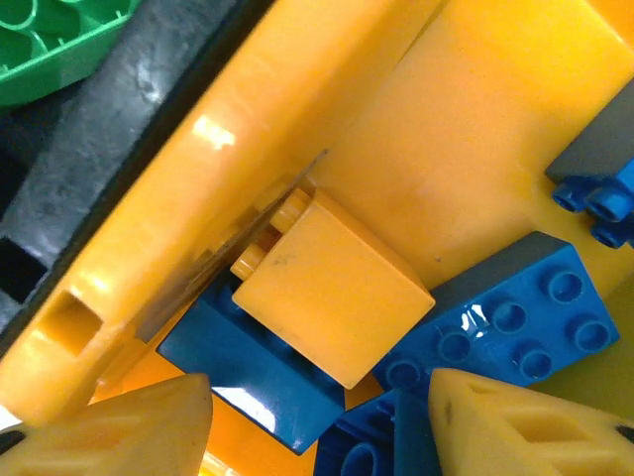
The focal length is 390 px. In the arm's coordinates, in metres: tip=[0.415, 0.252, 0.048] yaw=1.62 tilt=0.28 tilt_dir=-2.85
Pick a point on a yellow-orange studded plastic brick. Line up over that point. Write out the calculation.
Yellow-orange studded plastic brick: pixel (331, 290)
Where the gripper would land: (320, 384)
Gap right in the image: about 0.002 m
Gap up in the image: about 0.024 m
Image right, in the arm's axes = (cos(yaw), sin(yaw)) = (cos(1.62), sin(1.62)) = (-0.049, 0.999)
Image up, in the arm's axes = (-sin(yaw), cos(yaw)) = (-0.999, -0.049)
Move = gap right * image right + gap up * image up = 0.002 * (-0.049, 0.999) + 0.024 * (-0.999, -0.049) = (-0.024, 0.001) m
New position = tip + move = (0.415, 0.252) + (-0.024, 0.001) = (0.391, 0.253) m
Distance to move = sqrt((-0.024)^2 + 0.001^2) = 0.024 m
Lined up before the move (within 0.02 m)? 0.024 >= 0.02, so no
